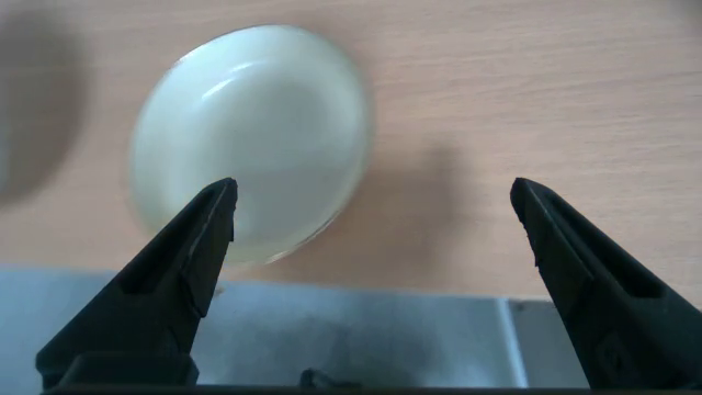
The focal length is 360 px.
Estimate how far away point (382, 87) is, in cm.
24.4
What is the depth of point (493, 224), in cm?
19.5
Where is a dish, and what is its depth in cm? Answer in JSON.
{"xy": [252, 143], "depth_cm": 24.6}
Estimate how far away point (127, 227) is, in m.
0.248
